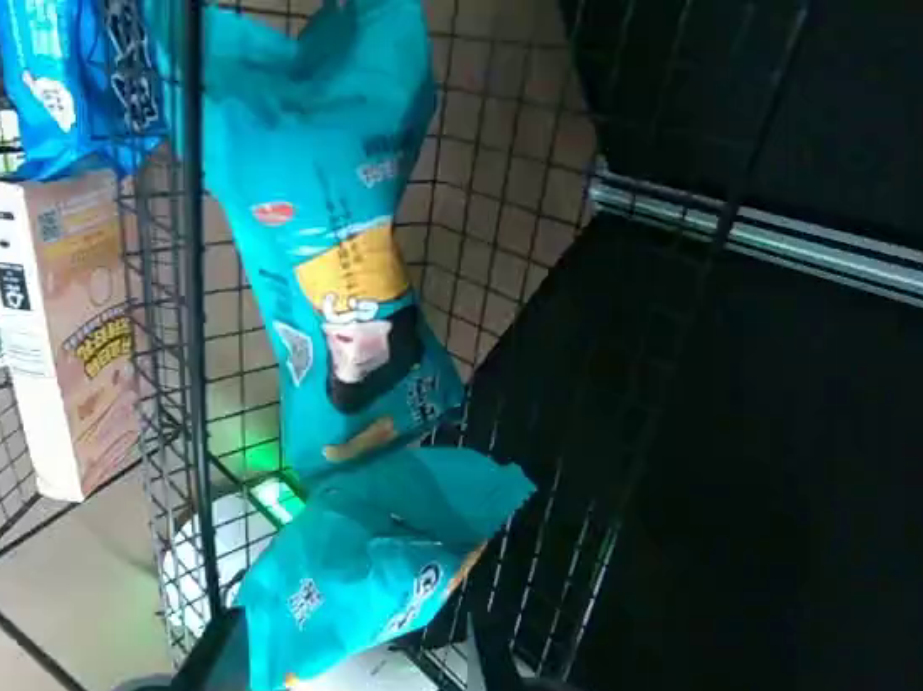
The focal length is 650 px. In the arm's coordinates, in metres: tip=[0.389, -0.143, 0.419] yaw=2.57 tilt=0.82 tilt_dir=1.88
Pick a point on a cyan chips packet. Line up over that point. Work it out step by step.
Cyan chips packet: at (370, 557)
Going straight down, the gripper lands at: (70, 322)
Error right in the image ~ 0.012 m
Error up in the image ~ 0.011 m (measured in the arm's xy plane; from this camera angle, the point appears below the landing spot)
Image right, in the arm's axes = (cos(yaw), sin(yaw)) = (cos(2.57), sin(2.57)) = (-0.841, 0.541)
Image up, in the arm's axes = (-sin(yaw), cos(yaw)) = (-0.541, -0.841)
Move = error right * image right + error up * image up = 0.012 * (-0.841, 0.541) + 0.011 * (-0.541, -0.841) = (-0.016, -0.003) m
Target = tip + move = (0.389, -0.143) + (-0.016, -0.003) = (0.373, -0.146) m
Length of the move = sqrt((-0.016)**2 + (-0.003)**2) = 0.016 m
Lined up to begin with (within 0.02 m)? 0.016 < 0.02, so yes
